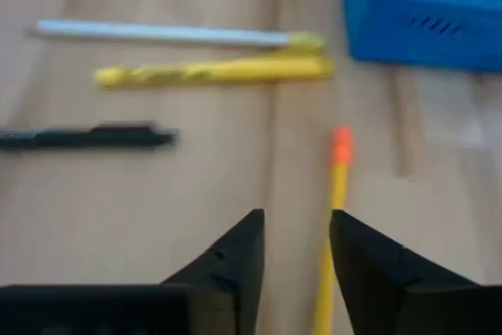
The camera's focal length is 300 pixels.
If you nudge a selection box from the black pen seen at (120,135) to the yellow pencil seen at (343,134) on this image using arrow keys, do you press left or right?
right
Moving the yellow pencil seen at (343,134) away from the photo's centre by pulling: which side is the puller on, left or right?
right
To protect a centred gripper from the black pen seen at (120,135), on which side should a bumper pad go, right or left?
left
